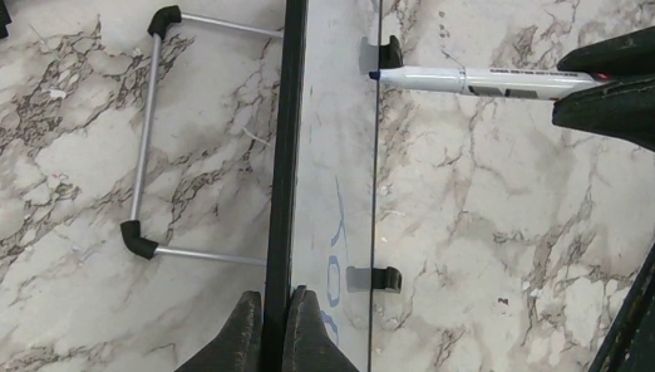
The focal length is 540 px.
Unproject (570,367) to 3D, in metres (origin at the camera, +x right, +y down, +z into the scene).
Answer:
(0.185, 0.138, 0.409)

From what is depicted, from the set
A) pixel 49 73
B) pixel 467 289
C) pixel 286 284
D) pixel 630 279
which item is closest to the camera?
pixel 286 284

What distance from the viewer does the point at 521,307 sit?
0.405 m

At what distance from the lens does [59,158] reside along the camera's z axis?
30.1cm

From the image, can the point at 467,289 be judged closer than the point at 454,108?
Yes

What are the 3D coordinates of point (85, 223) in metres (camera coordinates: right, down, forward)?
(-0.135, 0.021, 0.297)

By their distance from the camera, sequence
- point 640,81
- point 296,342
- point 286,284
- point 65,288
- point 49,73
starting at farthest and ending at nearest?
point 49,73
point 65,288
point 640,81
point 286,284
point 296,342

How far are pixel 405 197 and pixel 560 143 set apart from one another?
0.550 ft

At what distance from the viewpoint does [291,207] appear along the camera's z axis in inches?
5.40

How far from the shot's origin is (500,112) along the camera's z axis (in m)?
0.451

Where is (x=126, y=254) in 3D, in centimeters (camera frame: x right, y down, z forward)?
(-11.4, 3.9, 30.0)

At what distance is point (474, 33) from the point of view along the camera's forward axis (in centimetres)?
46.3

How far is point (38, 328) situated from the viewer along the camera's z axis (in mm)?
272

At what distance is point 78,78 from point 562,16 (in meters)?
0.420

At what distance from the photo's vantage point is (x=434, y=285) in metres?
0.380

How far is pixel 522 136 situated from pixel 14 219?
0.373m

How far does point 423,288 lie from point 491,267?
63mm

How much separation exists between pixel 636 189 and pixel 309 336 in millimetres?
480

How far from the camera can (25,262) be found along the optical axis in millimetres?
279

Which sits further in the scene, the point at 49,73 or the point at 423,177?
the point at 423,177

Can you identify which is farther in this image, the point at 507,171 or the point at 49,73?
the point at 507,171

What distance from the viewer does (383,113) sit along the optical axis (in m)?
0.403

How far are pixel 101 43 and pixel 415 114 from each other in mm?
222
